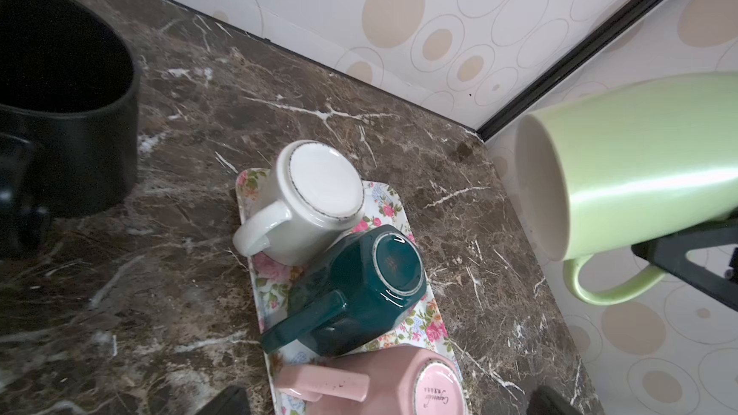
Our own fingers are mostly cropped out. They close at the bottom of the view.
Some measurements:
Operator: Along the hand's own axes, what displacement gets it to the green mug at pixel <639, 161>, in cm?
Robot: 12.0 cm to the right, 5.9 cm up, 7.3 cm forward.
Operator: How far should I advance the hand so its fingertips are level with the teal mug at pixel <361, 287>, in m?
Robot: 0.096 m.
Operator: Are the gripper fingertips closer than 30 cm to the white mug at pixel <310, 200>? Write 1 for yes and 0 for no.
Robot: 1
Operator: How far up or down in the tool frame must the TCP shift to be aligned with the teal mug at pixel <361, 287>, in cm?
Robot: 2.3 cm down.
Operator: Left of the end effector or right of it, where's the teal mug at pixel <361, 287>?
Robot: Left.
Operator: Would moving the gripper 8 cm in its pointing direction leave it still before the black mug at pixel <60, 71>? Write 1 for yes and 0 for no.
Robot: 1
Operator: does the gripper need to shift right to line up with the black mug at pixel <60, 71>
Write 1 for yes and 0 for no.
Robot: 0
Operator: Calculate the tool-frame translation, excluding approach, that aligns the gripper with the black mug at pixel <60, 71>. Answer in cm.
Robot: 20.2 cm to the left, 9.6 cm up.
